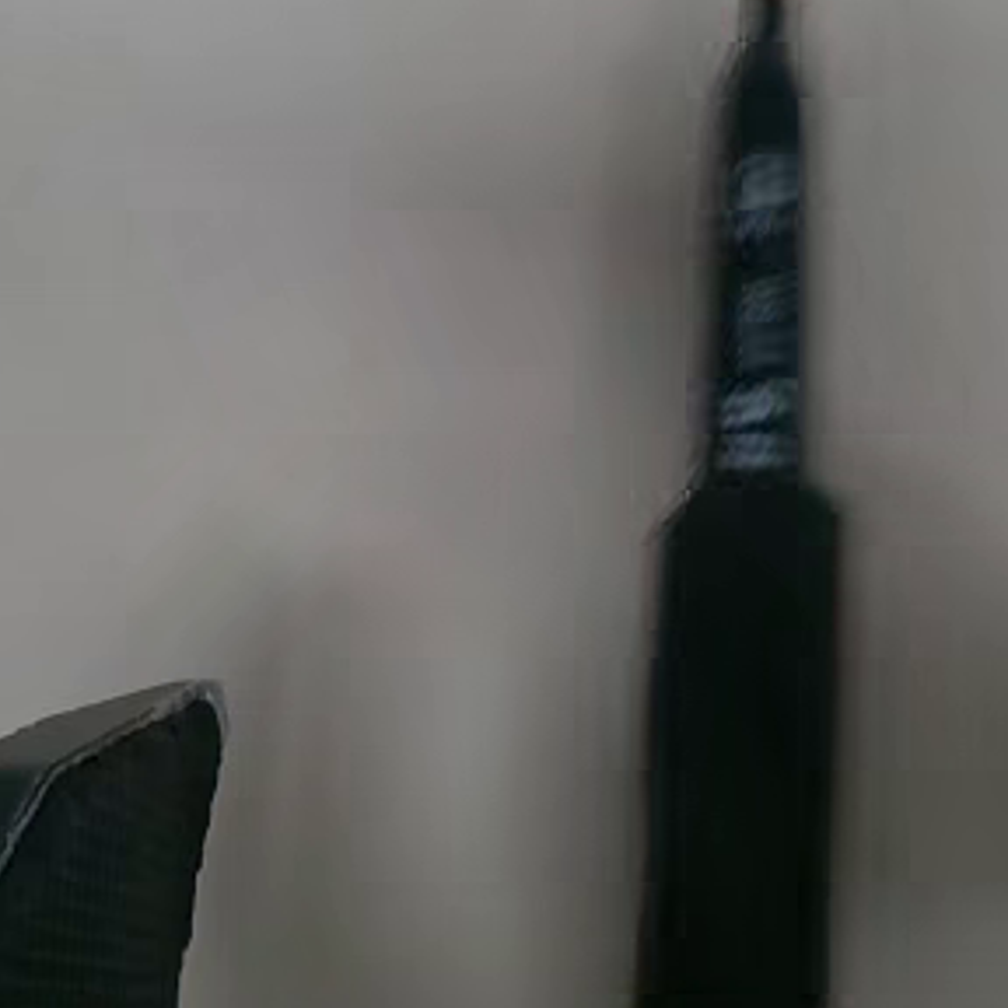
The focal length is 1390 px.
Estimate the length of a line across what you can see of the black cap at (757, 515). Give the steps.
Real size ≈ 1.3 cm
Opposite edges: (679, 512), (836, 519)
Size in the image = sqrt((836 - 679)^2 + (519 - 512)^2) = 157 px
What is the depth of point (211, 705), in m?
0.096
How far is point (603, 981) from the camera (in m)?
0.109
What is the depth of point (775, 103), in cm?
12.0
